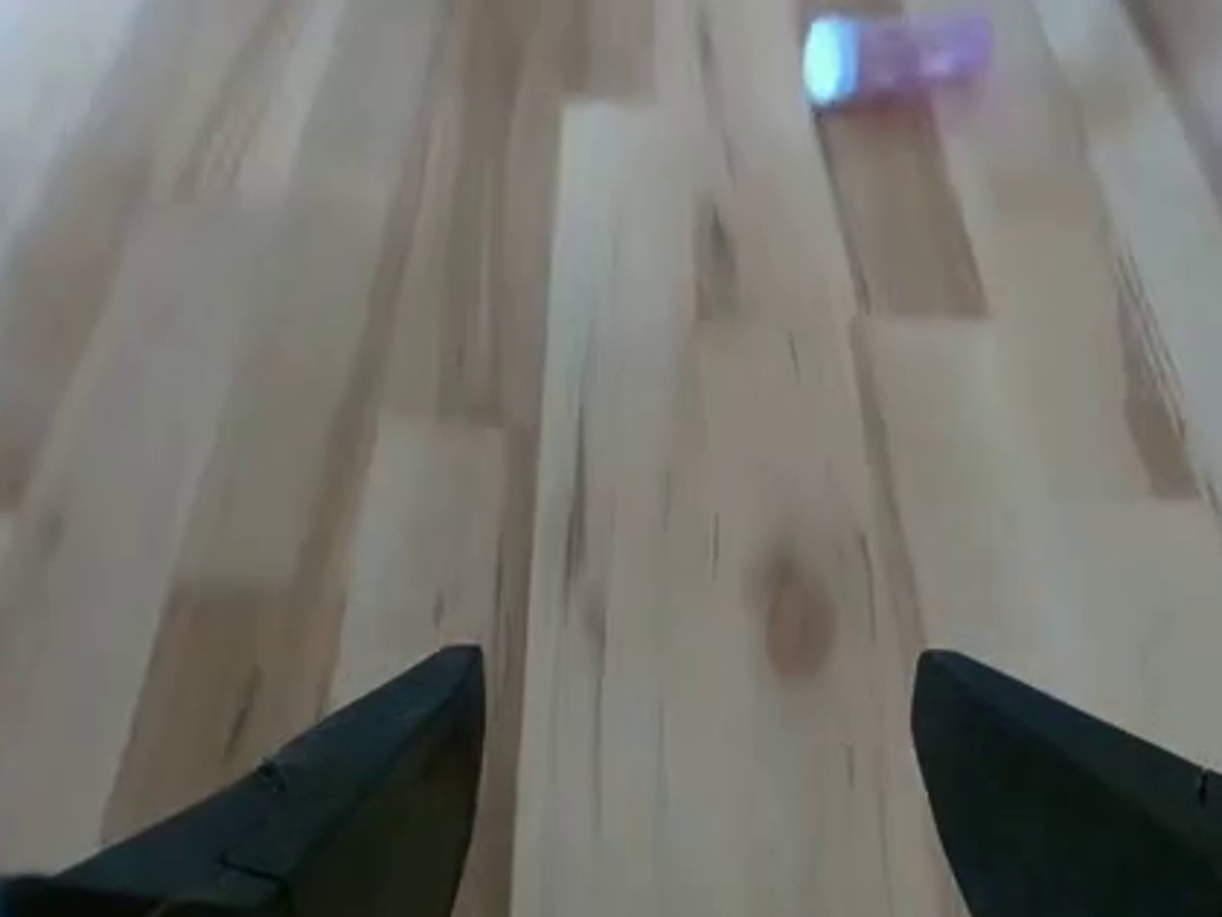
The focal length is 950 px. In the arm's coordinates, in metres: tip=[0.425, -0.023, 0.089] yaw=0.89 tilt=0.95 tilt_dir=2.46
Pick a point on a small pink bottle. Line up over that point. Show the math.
Small pink bottle: pixel (874, 59)
Going straight down, the gripper lands at: (682, 904)
Offset right in the image ~ 0.072 m
Offset up in the image ~ 0.267 m
Image right, in the arm's axes = (cos(yaw), sin(yaw)) = (cos(0.89), sin(0.89)) = (0.629, 0.777)
Image up, in the arm's axes = (-sin(yaw), cos(yaw)) = (-0.777, 0.629)
Move = offset right * image right + offset up * image up = 0.072 * (0.629, 0.777) + 0.267 * (-0.777, 0.629) = (-0.162, 0.224) m
Goal = tip + move = (0.425, -0.023) + (-0.162, 0.224) = (0.263, 0.201) m
Distance to move = sqrt((-0.162)**2 + 0.224**2) = 0.276 m
Lined up before the move (within 0.02 m)? 0.276 >= 0.02, so no
